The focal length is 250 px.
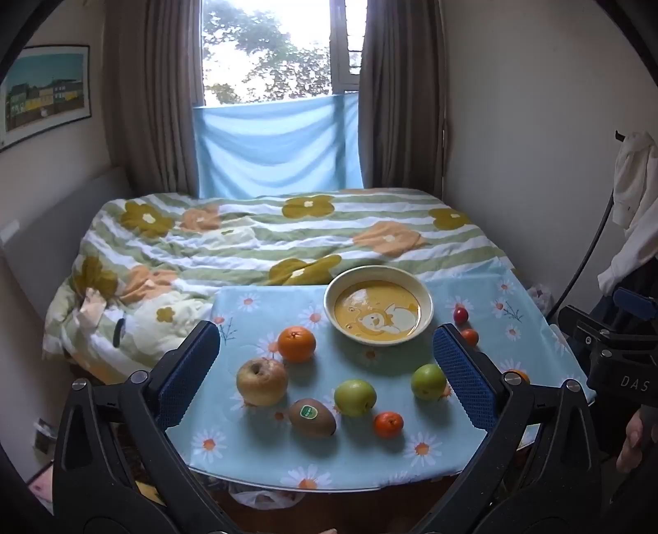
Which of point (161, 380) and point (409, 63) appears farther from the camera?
point (409, 63)

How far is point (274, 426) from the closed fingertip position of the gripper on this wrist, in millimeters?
265

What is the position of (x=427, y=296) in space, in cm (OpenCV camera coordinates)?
(18.7, 8.4, 44.1)

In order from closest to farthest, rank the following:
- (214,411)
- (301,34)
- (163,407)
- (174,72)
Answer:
(163,407) → (214,411) → (174,72) → (301,34)

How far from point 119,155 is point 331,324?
5.648 feet

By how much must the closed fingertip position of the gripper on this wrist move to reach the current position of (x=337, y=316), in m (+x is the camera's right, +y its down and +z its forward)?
(0.018, 0.083, 0.317)

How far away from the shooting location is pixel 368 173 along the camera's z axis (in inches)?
62.84

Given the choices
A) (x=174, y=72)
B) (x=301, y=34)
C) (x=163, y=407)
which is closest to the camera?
(x=163, y=407)

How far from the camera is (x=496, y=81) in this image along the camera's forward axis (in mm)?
807

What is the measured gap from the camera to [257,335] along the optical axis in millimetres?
423

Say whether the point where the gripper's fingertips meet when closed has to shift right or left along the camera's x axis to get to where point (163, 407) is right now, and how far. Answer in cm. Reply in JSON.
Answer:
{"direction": "left", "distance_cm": 5.2}

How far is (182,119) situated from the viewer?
4.002 feet

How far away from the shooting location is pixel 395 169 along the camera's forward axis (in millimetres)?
1569

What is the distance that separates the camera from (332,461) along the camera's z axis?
236 mm

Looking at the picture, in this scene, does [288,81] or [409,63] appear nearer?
[409,63]

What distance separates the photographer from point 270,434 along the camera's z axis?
0.884ft

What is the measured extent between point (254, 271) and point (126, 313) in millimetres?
521

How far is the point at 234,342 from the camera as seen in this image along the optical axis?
407 mm

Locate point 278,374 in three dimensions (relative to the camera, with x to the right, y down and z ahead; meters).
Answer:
(-0.065, 0.161, 0.300)

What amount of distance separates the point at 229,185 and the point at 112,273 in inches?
41.19

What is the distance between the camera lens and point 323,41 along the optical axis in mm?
1226

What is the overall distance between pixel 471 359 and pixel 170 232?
132.5 cm

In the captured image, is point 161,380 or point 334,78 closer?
point 161,380

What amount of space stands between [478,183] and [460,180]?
7.07 inches

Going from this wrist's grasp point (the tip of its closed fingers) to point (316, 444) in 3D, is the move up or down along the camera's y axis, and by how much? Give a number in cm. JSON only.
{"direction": "down", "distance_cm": 21.7}

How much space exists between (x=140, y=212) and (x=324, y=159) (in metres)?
1.194

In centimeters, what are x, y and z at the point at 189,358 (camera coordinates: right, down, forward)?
(-5.2, 4.1, 7.9)
